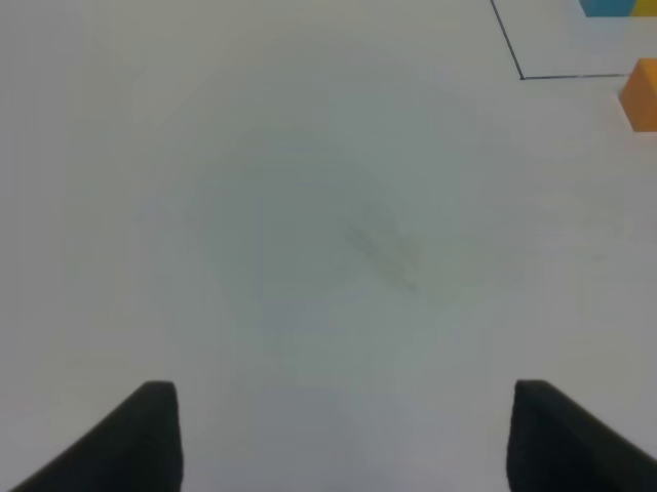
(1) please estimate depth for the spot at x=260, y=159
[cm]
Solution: 46.9 centimeters.
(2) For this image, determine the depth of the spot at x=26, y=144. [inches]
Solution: 18.7 inches.
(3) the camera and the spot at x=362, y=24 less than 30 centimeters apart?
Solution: No.
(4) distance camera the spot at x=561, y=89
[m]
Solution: 0.518 meters.
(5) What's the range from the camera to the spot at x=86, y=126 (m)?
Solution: 0.487 meters.
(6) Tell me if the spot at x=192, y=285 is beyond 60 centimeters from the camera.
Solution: No.
